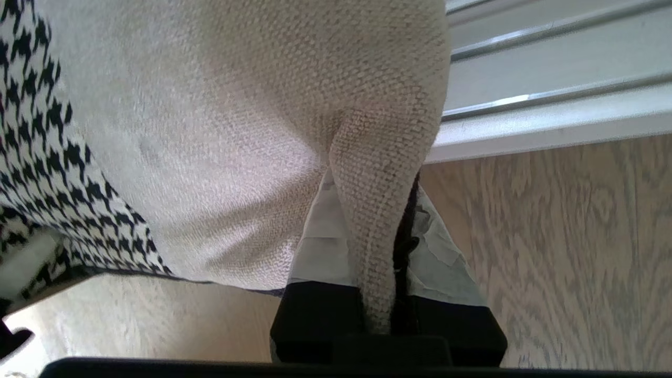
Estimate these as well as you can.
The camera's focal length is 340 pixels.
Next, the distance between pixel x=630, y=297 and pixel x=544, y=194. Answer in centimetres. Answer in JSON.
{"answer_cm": 11.3}

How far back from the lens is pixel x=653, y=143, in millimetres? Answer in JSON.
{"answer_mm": 256}

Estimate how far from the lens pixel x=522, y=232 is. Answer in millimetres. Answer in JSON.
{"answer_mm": 312}

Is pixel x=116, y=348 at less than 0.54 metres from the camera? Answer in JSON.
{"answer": false}

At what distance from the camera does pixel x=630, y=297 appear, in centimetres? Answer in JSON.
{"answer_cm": 29.0}

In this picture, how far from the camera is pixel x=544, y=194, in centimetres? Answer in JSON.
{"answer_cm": 29.7}

